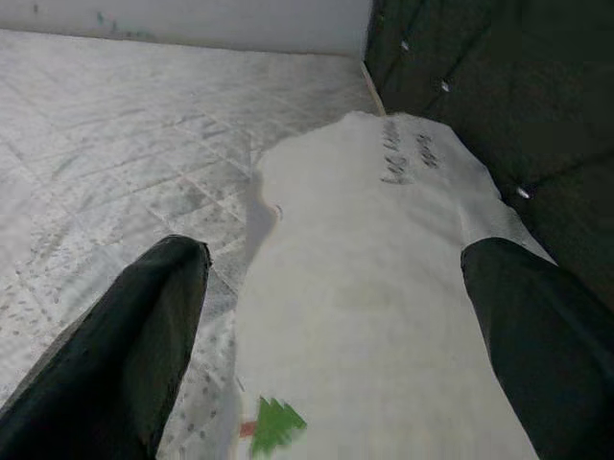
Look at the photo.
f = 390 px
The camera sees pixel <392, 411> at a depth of 252 mm.
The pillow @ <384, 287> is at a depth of 309 mm.
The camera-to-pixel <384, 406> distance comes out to 255 mm.
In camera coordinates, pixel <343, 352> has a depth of 286 mm.
